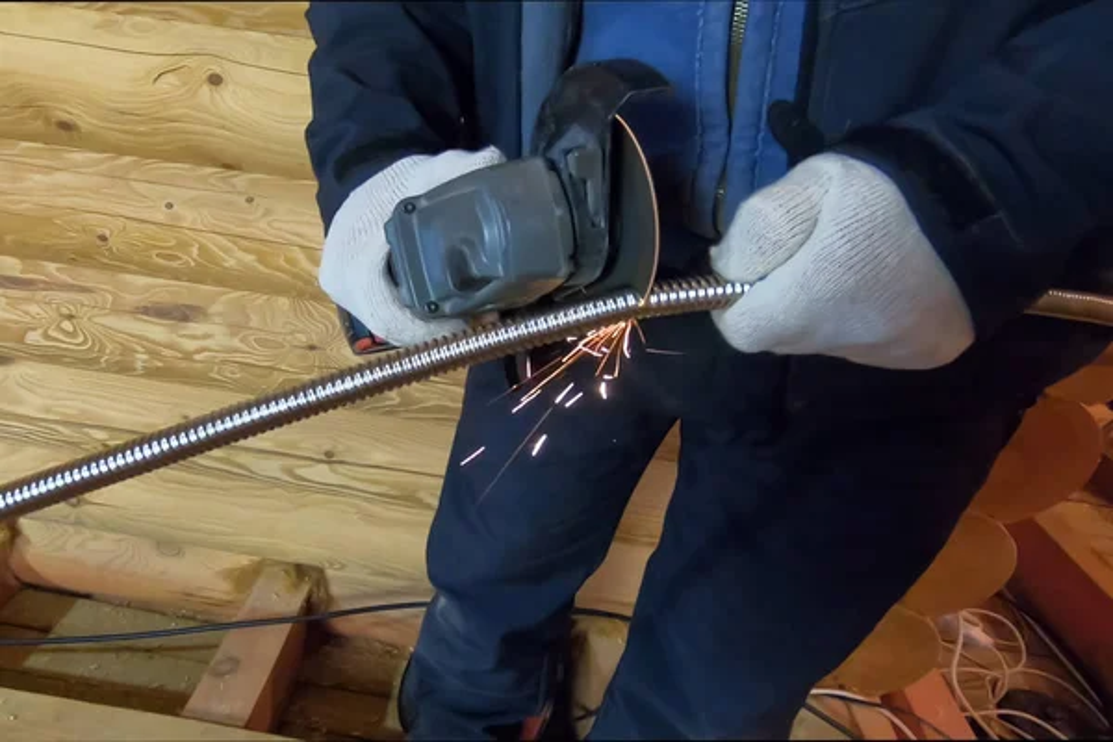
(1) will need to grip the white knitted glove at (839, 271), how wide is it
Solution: The white knitted glove at (839, 271) is roughly 9.4 cm across.
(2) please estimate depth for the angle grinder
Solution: The picture puts the angle grinder at a depth of 67.7 cm.
